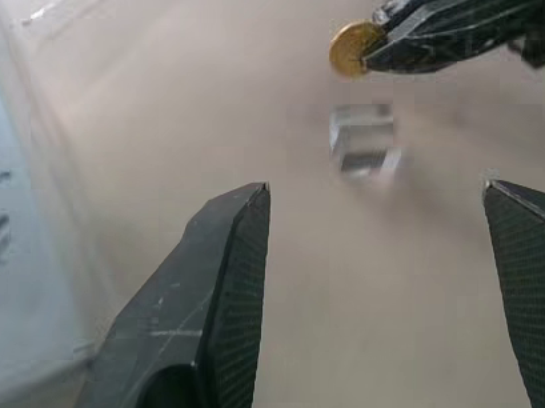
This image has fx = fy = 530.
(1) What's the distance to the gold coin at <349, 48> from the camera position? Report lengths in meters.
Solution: 0.226
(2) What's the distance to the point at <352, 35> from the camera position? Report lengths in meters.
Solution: 0.221
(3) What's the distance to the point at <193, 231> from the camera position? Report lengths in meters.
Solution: 0.078
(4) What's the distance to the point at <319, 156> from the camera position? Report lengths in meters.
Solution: 0.237
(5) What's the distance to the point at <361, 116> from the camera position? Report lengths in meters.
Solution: 0.245
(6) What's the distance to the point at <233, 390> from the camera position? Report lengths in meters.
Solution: 0.070
